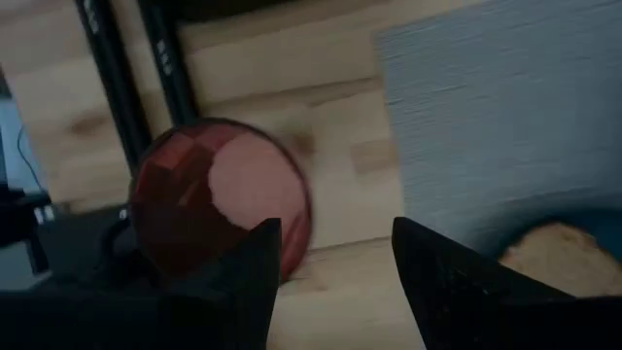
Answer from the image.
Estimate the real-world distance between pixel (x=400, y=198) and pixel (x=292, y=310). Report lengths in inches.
7 inches
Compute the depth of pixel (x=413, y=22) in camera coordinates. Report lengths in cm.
27 centimetres
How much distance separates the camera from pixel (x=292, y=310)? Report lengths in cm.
35 centimetres
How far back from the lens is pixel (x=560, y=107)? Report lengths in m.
0.28 metres
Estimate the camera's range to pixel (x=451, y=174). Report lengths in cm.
30 centimetres
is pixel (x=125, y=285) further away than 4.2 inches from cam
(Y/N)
Y
